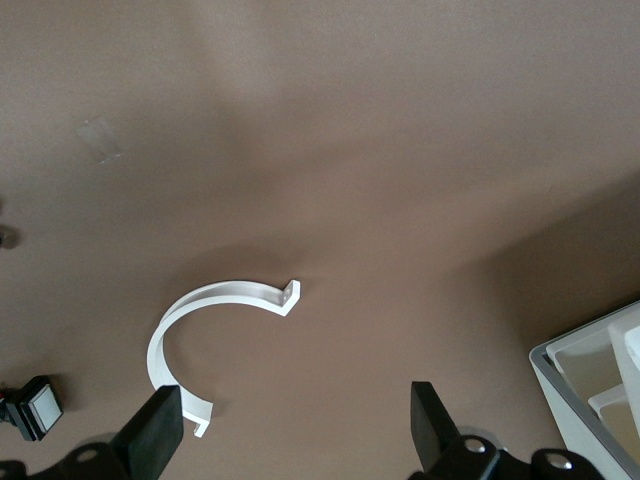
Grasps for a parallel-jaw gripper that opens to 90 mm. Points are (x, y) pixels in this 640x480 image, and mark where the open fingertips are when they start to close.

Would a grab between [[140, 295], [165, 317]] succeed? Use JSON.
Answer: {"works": false, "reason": "finger_hits_object"}

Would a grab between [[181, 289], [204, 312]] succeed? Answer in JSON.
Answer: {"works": true}

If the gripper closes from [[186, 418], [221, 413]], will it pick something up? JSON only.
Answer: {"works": true}

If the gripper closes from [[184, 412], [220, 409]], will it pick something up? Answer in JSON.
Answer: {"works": true}

